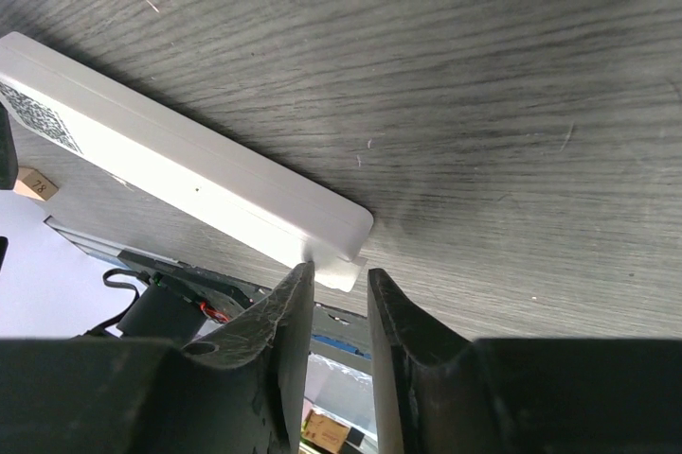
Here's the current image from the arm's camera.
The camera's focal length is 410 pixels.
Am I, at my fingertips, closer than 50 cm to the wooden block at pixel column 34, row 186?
yes

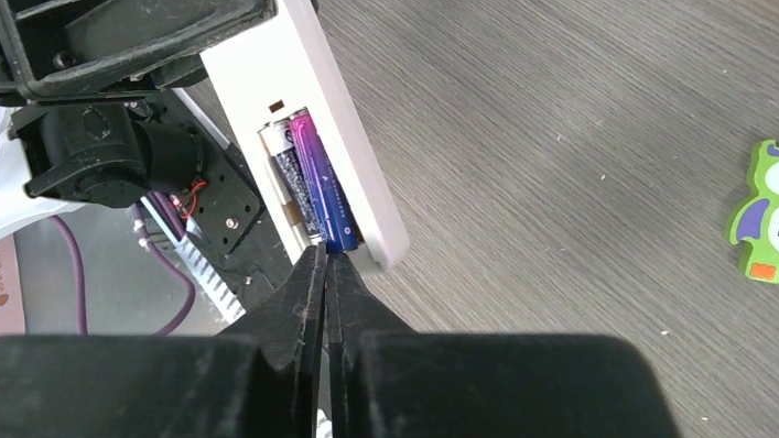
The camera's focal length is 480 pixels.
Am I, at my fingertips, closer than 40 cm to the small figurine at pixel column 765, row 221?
yes

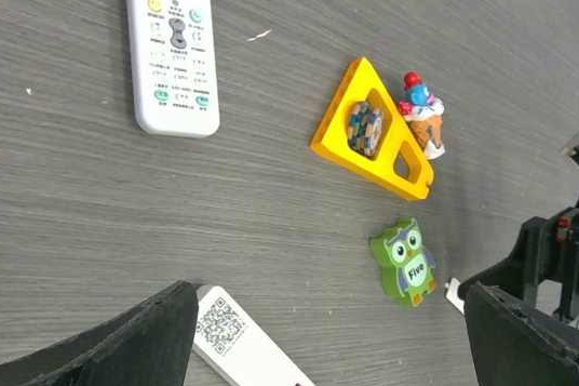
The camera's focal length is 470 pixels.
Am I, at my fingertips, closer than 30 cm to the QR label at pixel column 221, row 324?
yes

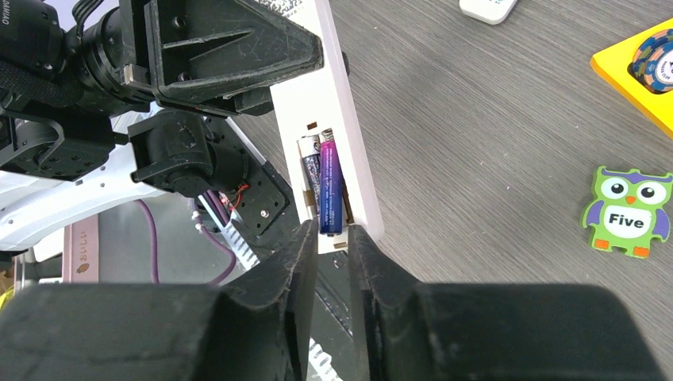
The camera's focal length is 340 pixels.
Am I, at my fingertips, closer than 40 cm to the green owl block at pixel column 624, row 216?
yes

